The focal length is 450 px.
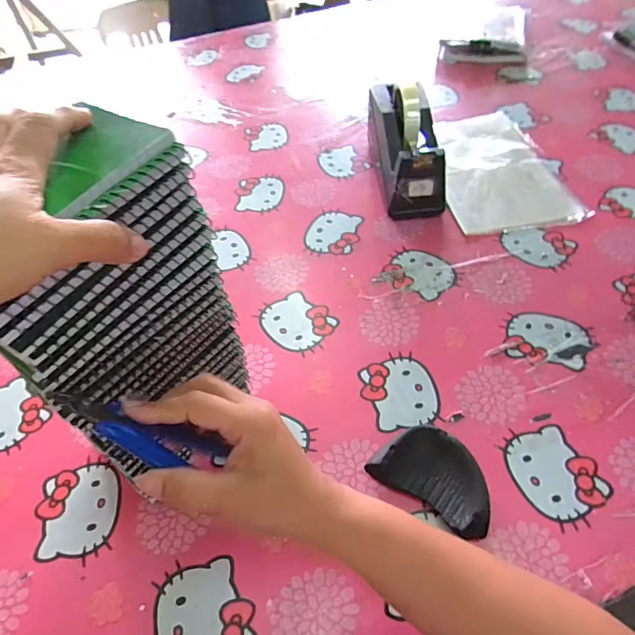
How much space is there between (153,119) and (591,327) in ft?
2.551

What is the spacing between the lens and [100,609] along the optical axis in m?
0.355

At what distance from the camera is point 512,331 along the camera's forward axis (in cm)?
49.1

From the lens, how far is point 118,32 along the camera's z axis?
6.872 feet

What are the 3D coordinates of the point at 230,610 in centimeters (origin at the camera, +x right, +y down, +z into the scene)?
(-6.8, 23.1, 35.2)

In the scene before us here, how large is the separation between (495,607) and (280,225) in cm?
48.9

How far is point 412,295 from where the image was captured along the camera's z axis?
528 mm

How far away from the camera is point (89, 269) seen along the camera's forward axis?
231 mm

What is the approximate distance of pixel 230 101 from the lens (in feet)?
2.763

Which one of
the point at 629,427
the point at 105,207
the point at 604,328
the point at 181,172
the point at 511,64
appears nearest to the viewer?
the point at 105,207

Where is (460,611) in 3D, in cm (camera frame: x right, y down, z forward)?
(8.3, 17.1, 26.0)

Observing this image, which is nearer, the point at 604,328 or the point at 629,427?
the point at 629,427

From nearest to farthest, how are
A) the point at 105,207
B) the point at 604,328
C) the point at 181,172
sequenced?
the point at 105,207 < the point at 181,172 < the point at 604,328

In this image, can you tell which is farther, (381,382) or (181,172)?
(381,382)

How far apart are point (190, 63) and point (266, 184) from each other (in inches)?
18.90

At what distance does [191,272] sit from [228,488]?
0.135 metres

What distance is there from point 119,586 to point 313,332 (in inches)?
11.52

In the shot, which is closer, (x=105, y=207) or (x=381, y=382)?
(x=105, y=207)

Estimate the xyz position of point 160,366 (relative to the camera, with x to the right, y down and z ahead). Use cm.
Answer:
(-11.1, 3.4, 31.4)

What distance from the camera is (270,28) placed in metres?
1.046

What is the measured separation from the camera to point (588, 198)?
61.4 cm

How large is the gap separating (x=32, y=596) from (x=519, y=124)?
0.864m

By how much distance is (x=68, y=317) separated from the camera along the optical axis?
0.750 feet
